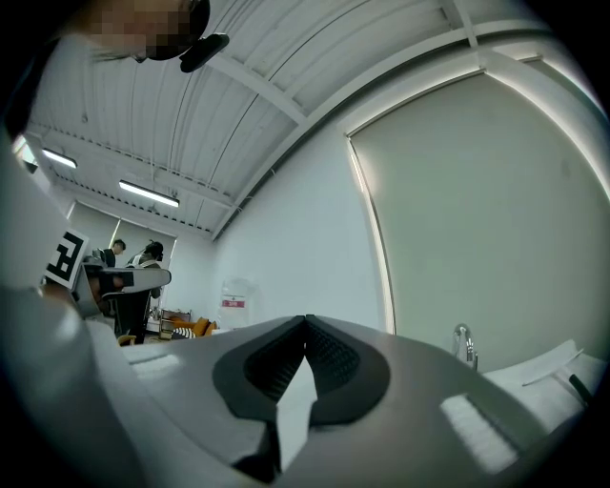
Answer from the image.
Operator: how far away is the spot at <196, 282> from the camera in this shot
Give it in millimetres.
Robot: It's about 3054 mm away.
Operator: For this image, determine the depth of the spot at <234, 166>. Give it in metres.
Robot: Close to 1.815 m.
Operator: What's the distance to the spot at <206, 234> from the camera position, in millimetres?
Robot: 3552 mm.
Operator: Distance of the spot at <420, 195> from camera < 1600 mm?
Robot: Yes.
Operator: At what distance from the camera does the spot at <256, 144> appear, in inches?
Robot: The camera is 60.7 in from the spot at <256, 144>.
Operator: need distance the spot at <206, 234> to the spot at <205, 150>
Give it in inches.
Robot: 105.9 in or so.
